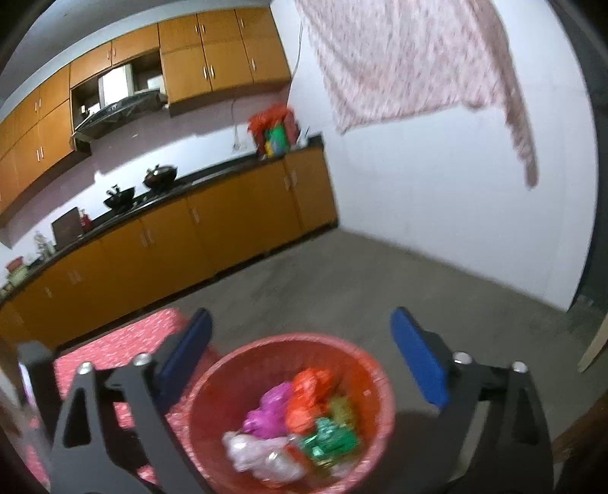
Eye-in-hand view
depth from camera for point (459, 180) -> Roughly 93.3cm from the viewpoint.
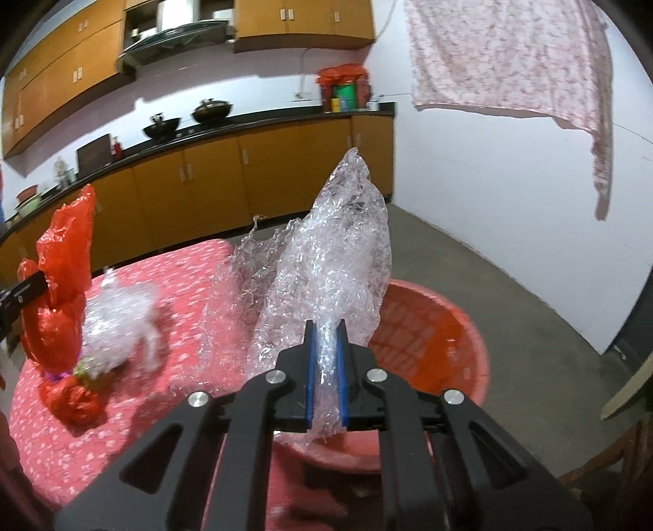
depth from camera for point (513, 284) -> Roughly 106.1cm from the viewpoint.
